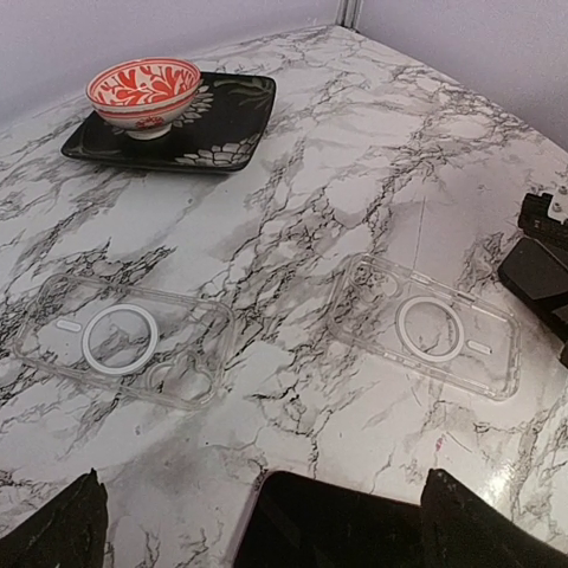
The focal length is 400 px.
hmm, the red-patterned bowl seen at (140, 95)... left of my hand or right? left
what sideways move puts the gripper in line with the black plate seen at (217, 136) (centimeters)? 4.5 centimetres left
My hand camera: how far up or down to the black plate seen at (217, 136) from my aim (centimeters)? 7.0 centimetres up
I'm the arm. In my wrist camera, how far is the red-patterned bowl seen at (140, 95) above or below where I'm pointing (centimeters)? 12.1 centimetres up
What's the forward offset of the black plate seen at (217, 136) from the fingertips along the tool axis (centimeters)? about 35.3 centimetres
